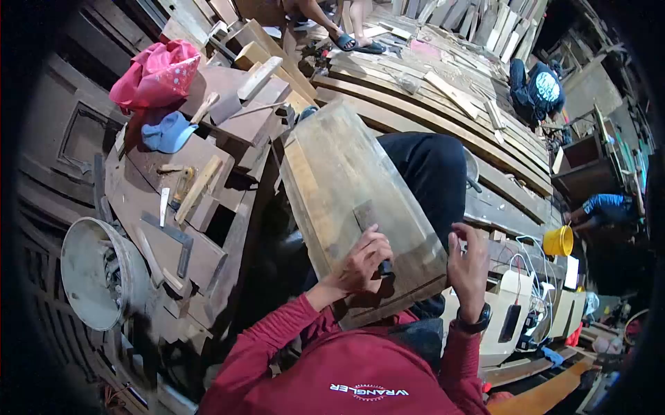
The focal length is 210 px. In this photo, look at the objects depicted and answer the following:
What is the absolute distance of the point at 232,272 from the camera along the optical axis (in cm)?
71.4

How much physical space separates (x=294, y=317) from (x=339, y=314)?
0.10m

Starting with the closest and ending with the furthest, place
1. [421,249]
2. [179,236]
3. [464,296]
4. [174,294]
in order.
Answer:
[464,296]
[421,249]
[179,236]
[174,294]

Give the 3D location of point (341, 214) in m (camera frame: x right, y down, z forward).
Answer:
(0.002, 0.025, 0.475)

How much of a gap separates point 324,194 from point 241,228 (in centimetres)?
38.6

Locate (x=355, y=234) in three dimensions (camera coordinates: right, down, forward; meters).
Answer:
(0.032, 0.065, 0.447)

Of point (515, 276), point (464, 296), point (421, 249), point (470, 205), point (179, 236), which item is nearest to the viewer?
point (464, 296)

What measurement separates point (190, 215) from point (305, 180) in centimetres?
32.7

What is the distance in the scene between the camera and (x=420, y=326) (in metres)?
0.40

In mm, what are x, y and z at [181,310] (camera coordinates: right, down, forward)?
(-555, 375, 518)

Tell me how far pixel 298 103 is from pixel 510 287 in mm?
1203

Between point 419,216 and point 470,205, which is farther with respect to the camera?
point 470,205

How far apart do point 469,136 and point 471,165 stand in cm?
26.7

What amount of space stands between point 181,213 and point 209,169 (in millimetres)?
139

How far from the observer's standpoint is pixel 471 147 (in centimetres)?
125.8

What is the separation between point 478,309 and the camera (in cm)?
25.8

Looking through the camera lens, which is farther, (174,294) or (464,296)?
(174,294)

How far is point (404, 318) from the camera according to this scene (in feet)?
1.36

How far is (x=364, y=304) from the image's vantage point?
401mm

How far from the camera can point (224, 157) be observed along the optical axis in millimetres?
489

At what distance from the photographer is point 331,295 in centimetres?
38.4

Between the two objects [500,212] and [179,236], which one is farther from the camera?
[500,212]

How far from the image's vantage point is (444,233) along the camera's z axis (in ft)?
1.25
